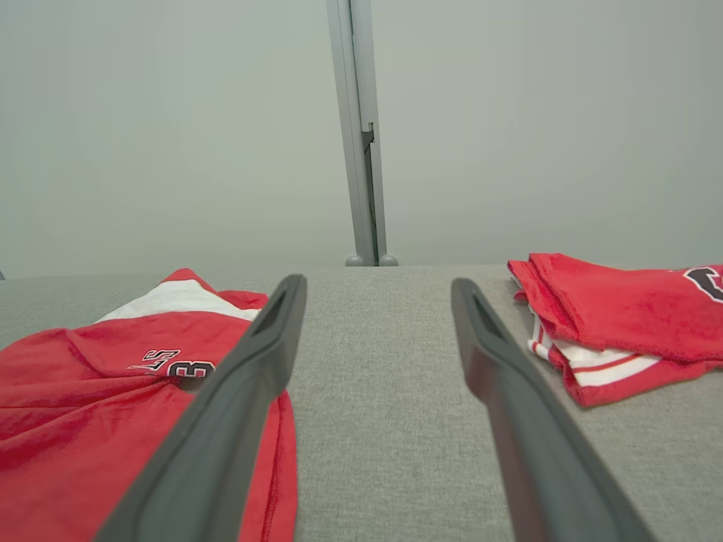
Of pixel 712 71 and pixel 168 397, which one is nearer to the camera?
pixel 168 397

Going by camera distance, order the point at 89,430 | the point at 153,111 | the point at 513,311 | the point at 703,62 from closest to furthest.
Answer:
the point at 89,430
the point at 513,311
the point at 703,62
the point at 153,111

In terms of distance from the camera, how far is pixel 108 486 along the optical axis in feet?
0.68

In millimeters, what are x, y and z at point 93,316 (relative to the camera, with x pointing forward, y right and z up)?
(407, -289, -49)

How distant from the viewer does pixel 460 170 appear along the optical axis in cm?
66.5

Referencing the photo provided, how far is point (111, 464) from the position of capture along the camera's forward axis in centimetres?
21.6

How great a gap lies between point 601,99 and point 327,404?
64.6 centimetres

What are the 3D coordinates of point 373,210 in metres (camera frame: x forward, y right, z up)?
(0.741, 0.023, 0.124)

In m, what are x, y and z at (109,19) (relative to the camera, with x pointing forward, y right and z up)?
(0.640, -0.442, 0.441)

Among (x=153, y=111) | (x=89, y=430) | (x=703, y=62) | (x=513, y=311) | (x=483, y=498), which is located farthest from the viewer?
(x=153, y=111)

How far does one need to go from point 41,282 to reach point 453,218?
67.3 cm

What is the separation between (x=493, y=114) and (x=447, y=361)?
499mm

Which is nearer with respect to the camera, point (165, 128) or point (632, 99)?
point (632, 99)

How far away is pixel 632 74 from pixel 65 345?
80.3 centimetres

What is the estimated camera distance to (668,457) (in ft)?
0.66

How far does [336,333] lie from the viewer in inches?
13.05

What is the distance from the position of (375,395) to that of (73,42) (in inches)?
33.11

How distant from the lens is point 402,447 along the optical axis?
0.22 metres

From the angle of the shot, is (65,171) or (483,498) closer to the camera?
(483,498)

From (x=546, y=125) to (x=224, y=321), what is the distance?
0.60 m

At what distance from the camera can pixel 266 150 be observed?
2.312 feet

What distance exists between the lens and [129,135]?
2.407ft

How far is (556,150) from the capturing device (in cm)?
62.2
